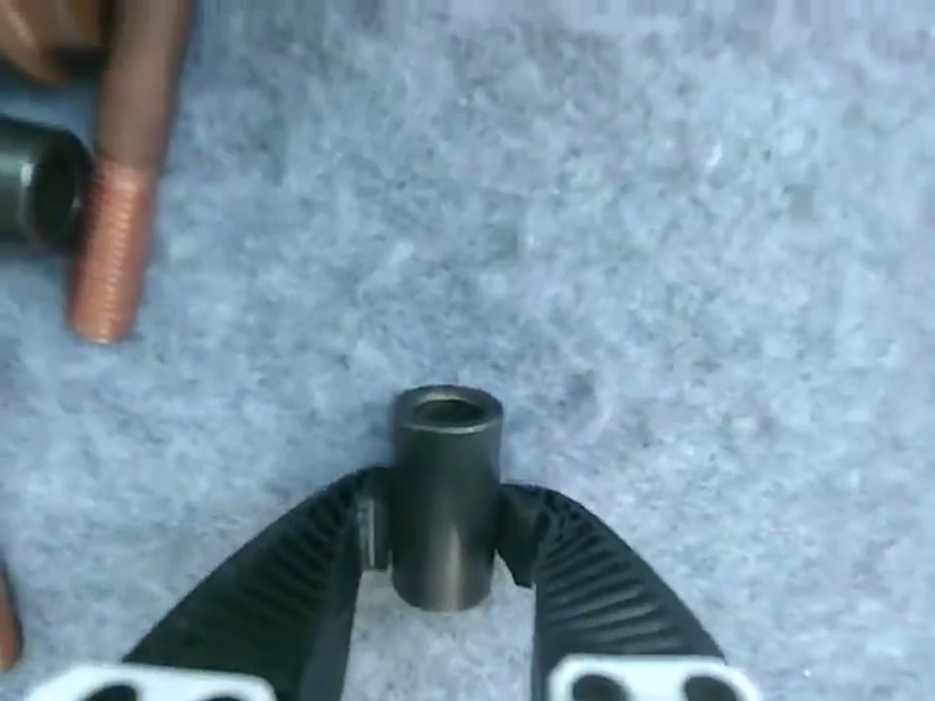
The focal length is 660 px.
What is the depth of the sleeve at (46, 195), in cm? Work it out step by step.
True size ≈ 1.9 cm
Opposite edges: (46, 124), (46, 250)
Size in the image = 250 - 124 = 126 px
Distance from the camera = focal length × true size / size in the image = 660 × 1.9 / 126 = 10.0 cm
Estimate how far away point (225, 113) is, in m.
0.109
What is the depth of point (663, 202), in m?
0.114
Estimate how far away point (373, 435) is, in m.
0.127
